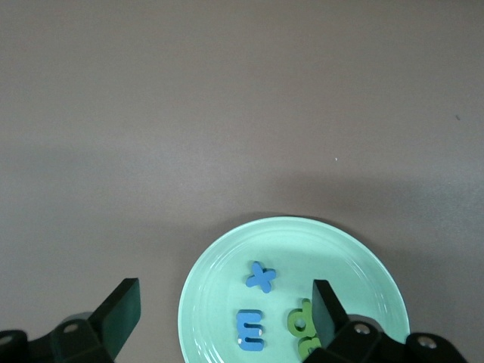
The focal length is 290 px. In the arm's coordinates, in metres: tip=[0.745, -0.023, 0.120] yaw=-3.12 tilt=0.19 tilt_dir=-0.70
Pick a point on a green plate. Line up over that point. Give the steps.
Green plate: pixel (306, 249)
Where the gripper would land: (251, 254)
Error right in the image ≈ 0.051 m
Error up in the image ≈ 0.004 m
Image right, in the arm's axes = (cos(yaw), sin(yaw)) = (cos(-3.12), sin(-3.12)) = (-1.000, -0.022)
Image up, in the arm's axes = (-sin(yaw), cos(yaw)) = (0.022, -1.000)
Move = error right × image right + error up × image up = 0.051 × (-1.000, -0.022) + 0.004 × (0.022, -1.000) = (-0.051, -0.005) m
Target = tip + move = (0.745, -0.023) + (-0.051, -0.005) = (0.694, -0.028) m
Distance to move = √((-0.051)² + (-0.005)²) = 0.051 m
Lined up already (within 0.02 m)? 0.051 ≥ 0.02, so no
